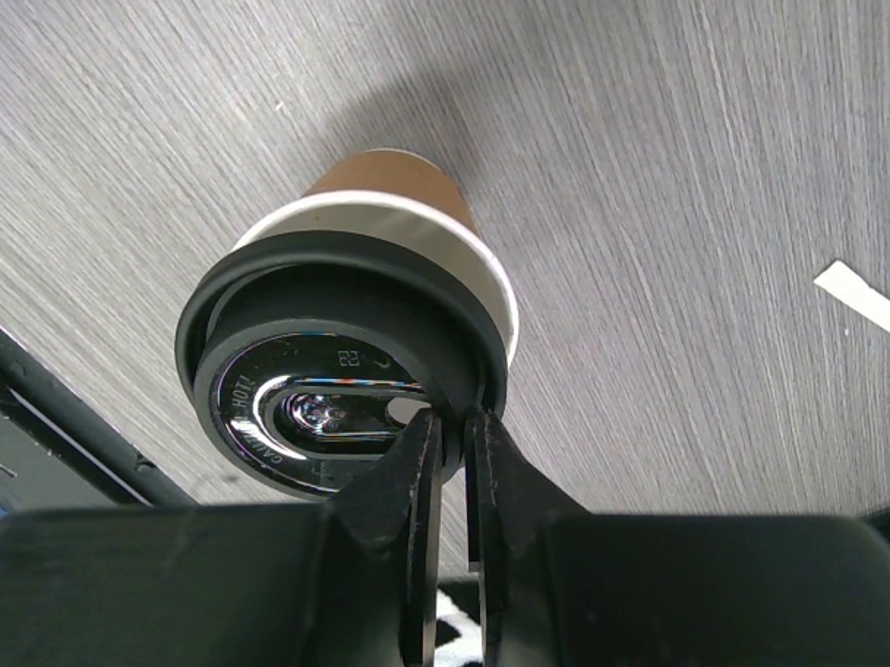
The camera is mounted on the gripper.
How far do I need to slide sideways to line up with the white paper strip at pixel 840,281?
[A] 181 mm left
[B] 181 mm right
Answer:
B
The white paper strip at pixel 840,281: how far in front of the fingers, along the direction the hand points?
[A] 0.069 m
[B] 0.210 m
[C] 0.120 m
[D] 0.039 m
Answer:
C
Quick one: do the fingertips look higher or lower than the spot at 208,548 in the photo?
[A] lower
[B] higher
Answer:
B
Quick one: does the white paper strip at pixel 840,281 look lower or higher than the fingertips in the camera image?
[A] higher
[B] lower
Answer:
A
